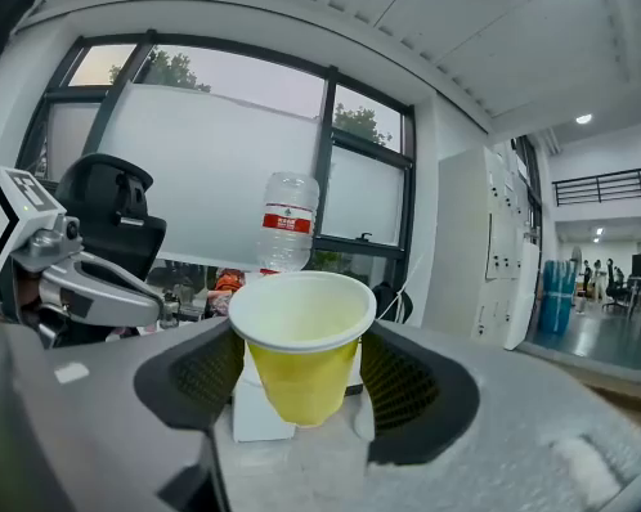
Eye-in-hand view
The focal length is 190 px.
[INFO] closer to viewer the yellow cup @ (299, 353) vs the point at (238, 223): yellow cup @ (299, 353)
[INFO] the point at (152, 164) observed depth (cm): 91.5
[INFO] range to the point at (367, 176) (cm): 148.7
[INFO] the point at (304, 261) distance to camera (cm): 81.2
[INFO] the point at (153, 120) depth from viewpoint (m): 0.859
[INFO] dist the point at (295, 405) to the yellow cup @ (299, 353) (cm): 5.4
